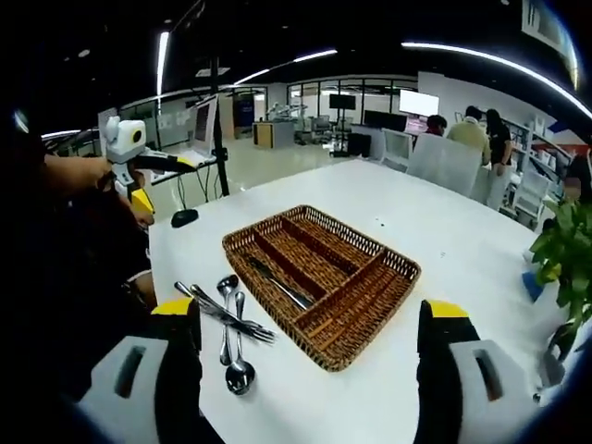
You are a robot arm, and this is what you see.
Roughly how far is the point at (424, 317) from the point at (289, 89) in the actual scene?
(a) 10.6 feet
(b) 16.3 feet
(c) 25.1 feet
(c) 25.1 feet
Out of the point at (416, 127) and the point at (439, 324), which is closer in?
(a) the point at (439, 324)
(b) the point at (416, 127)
(a) the point at (439, 324)
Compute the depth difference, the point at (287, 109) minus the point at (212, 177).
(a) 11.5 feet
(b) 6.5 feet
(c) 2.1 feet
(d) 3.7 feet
(b) 6.5 feet
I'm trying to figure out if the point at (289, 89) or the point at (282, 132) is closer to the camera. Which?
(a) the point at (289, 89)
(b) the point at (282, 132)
(b) the point at (282, 132)
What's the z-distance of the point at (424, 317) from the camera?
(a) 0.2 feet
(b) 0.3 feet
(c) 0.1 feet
(b) 0.3 feet
